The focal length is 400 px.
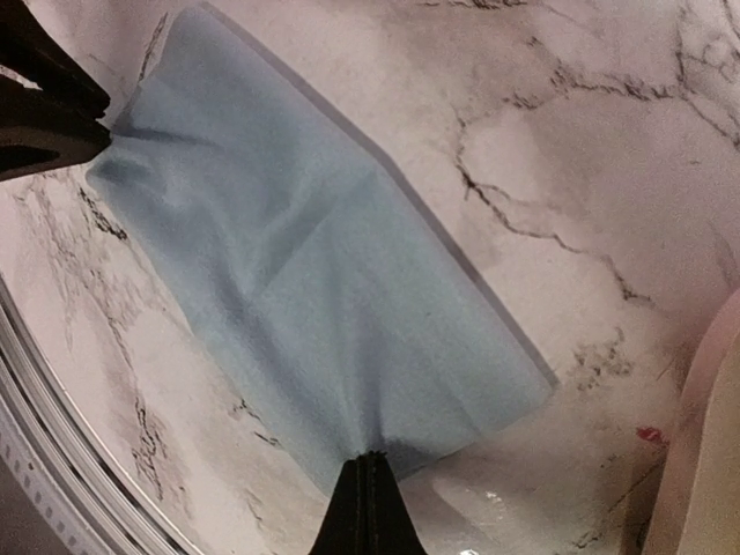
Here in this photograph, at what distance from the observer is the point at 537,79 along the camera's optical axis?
7.5cm

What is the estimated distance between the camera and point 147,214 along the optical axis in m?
0.10

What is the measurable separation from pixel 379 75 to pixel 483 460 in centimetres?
9.5

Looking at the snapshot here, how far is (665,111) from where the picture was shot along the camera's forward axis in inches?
2.67

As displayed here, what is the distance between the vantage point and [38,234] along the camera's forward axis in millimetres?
119

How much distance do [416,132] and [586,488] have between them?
0.10 m

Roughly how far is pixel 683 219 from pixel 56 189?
19.1cm

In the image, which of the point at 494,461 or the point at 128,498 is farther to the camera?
the point at 128,498

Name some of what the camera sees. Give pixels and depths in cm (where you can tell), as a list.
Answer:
- pale pink case (705, 464)
- light blue cloth (313, 279): 9.1 cm

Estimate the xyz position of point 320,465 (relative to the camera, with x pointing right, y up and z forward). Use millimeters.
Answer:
(-11, -51, 98)

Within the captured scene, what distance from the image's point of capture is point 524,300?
8.2cm

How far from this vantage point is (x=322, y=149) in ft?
0.28

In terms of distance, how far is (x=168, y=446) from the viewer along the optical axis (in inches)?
4.44

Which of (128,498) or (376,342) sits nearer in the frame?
(376,342)

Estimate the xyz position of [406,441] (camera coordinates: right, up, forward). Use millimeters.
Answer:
(11, -40, 91)

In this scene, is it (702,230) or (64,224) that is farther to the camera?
(64,224)

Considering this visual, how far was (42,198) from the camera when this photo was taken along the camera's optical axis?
117 mm

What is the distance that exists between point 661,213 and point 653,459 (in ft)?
0.21
